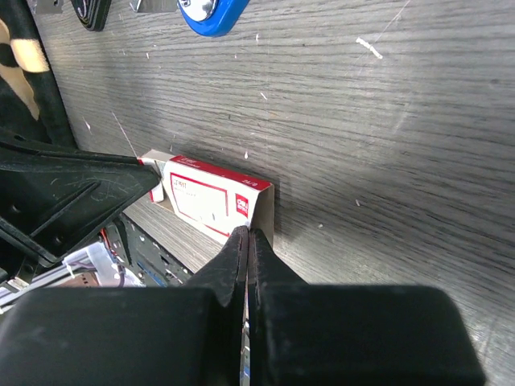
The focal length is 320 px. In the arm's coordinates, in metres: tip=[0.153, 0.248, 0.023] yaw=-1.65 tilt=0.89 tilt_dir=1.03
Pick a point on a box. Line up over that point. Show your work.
Box: at (217, 199)
Spot straight below the gripper: (272, 221)
Offset right in the picture ≈ -0.023 m
Offset up in the picture ≈ 0.010 m
Picture right, in the arm's axes = (cos(yaw), sin(yaw)) = (cos(-1.65), sin(-1.65)) = (-0.079, -0.997)
Picture up, in the arm's axes = (-sin(yaw), cos(yaw)) = (0.997, -0.079)
Move = offset right × picture right + offset up × picture up = -0.023 × (-0.079, -0.997) + 0.010 × (0.997, -0.079) = (0.012, 0.022) m
New position = tip + move = (0.153, 0.248) + (0.012, 0.022) = (0.165, 0.270) m
Length of the move = √(0.012² + 0.022²) = 0.025 m
Already lined up (within 0.02 m)? 0.025 ≥ 0.02, so no
